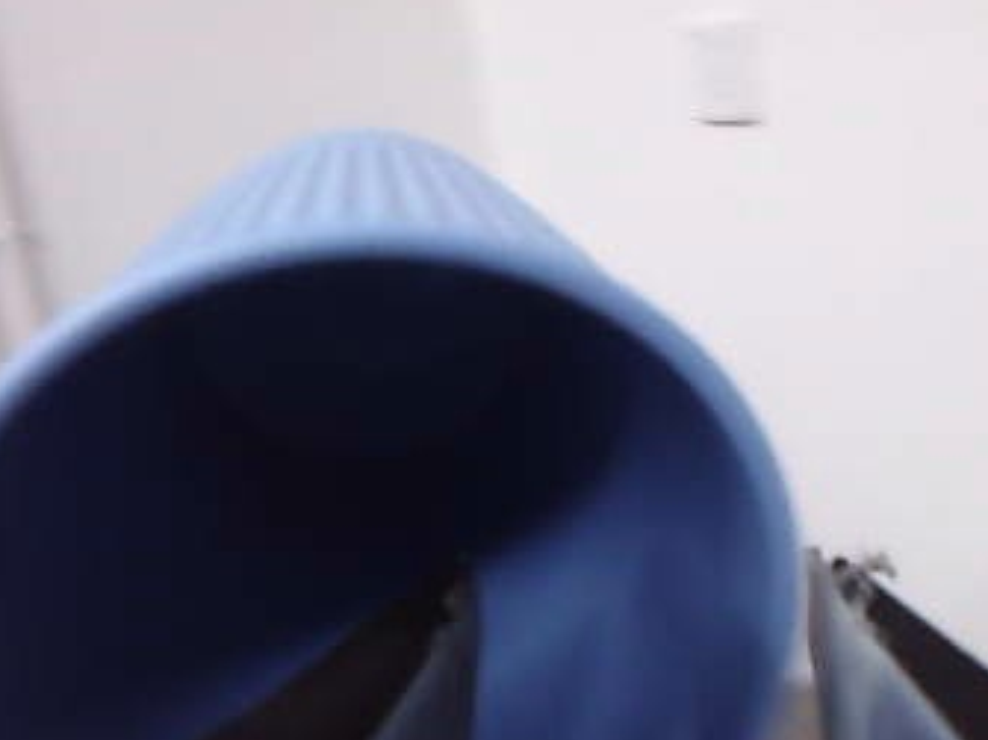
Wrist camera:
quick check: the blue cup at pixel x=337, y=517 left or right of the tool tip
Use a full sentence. In this image, the blue cup at pixel x=337, y=517 sits on the gripper's left.
